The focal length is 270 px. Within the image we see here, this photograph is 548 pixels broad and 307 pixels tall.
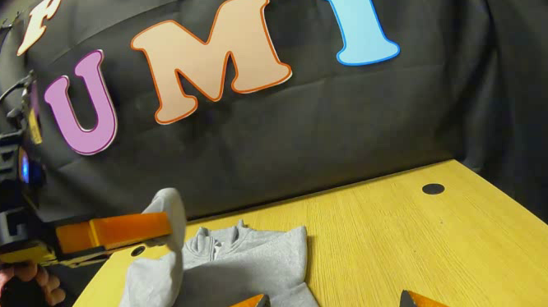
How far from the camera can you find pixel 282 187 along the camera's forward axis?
69.2 centimetres

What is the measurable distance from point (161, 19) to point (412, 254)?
0.862 meters

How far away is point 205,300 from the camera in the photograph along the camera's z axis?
0.361 metres

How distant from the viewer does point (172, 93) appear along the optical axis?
25.46 inches

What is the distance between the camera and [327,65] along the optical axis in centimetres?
62.9

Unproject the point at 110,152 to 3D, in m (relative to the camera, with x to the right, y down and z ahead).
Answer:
(-0.494, -0.025, 0.681)

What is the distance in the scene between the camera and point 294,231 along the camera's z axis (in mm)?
490

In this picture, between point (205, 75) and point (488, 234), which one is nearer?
point (488, 234)

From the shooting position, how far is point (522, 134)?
1.819 feet

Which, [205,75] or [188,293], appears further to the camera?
[205,75]

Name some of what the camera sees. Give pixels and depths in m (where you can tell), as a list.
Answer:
- black cloth wall (314, 126): 0.655 m
- sleeve (158, 273)

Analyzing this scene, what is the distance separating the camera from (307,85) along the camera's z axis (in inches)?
25.21

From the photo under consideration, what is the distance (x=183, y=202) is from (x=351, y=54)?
0.646m

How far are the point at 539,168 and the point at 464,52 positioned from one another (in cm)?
48.0

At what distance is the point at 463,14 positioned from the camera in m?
0.563

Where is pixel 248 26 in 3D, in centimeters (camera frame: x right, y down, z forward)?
(-8.5, -37.5, 61.5)

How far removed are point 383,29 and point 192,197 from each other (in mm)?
742
